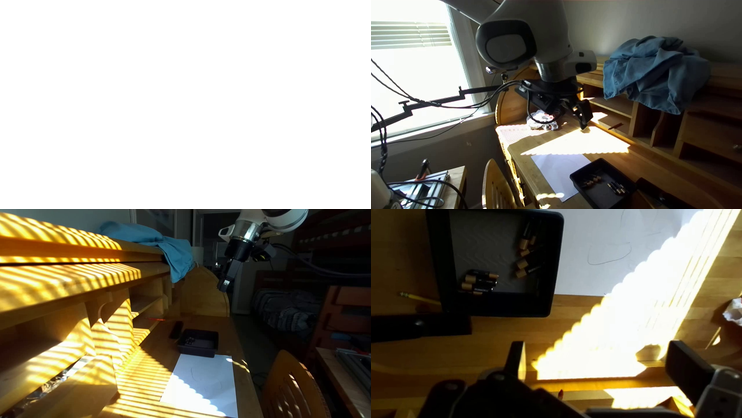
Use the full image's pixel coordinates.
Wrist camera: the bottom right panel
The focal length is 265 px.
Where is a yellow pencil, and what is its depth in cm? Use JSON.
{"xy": [418, 298], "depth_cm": 44.3}
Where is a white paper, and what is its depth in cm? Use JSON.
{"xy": [575, 256], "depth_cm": 43.0}
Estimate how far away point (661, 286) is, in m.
0.485
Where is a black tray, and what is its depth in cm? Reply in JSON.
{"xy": [484, 239], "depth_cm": 38.9}
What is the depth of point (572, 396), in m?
0.410
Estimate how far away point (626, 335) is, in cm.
55.7
